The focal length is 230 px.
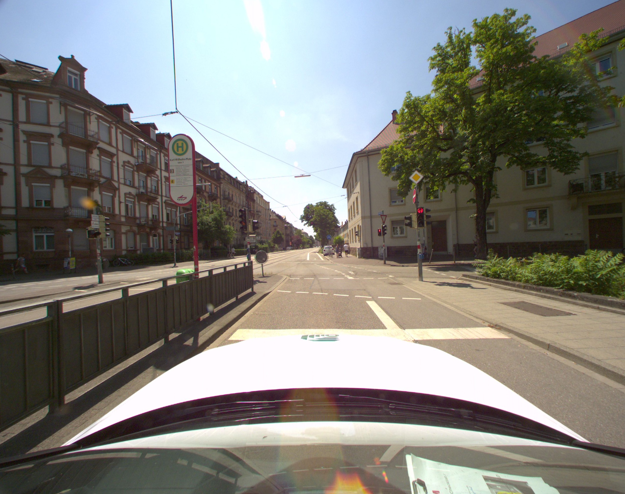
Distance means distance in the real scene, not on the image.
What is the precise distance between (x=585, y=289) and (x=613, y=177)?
15178 mm

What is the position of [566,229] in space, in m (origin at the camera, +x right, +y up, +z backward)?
(16.99, 1.09, -15.91)

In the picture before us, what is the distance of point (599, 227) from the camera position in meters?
15.1

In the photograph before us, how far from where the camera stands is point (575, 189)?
15.1 meters

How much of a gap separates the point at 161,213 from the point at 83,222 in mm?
10512

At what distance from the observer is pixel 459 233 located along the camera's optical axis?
19.7m

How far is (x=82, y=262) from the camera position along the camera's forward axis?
2169cm

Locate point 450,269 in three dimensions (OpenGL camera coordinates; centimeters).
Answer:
(728, -127, -1270)

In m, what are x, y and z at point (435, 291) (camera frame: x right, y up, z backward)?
(3.76, -1.44, -7.43)

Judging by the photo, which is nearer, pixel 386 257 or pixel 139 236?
pixel 386 257

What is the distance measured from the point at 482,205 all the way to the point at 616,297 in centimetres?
1253

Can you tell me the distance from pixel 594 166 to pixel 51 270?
42.0 m

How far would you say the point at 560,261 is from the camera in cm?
584

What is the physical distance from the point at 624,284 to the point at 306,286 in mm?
7983

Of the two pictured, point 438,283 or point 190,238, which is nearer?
point 438,283

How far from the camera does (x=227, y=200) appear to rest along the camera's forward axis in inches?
2052

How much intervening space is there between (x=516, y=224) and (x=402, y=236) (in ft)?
27.0

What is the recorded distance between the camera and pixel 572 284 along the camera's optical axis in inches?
223

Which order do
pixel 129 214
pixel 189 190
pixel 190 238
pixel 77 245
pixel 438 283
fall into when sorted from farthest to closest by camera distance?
pixel 190 238, pixel 129 214, pixel 77 245, pixel 438 283, pixel 189 190

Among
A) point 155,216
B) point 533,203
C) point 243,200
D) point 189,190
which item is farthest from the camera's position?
point 243,200

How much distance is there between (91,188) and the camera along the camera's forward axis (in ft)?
73.6

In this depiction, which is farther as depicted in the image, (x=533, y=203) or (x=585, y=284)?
(x=533, y=203)

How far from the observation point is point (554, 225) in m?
16.3
